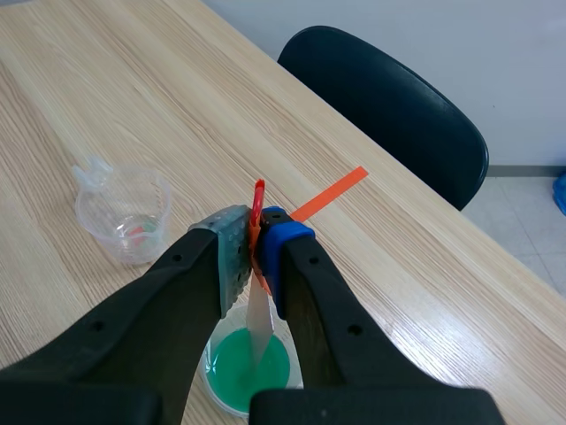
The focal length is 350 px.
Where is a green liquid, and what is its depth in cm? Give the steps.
Pixel: (234, 378)
Endpoints: (212, 390), (282, 343)
Size in the image = √((282 - 212)² + (390 - 343)²) = 84 px
Actual size ≈ 8.2 cm
Distance = focal length × actual size / size in the image = 350 × 8.2 / 84 = 34.2 cm
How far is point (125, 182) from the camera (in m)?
0.387
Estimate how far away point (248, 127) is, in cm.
55.8
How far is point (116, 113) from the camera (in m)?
0.529
